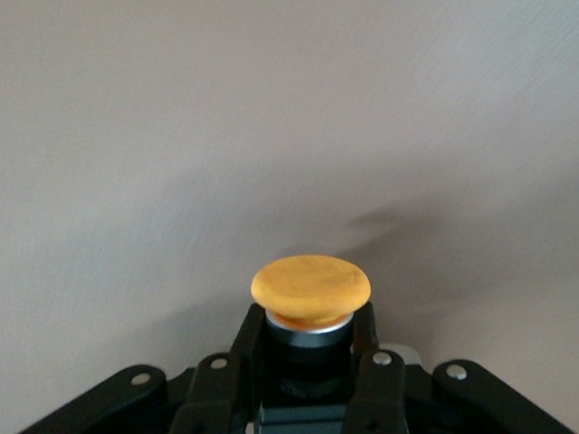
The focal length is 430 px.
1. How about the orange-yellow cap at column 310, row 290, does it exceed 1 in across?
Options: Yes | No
Yes
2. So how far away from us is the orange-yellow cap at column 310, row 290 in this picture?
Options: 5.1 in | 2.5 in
5.1 in
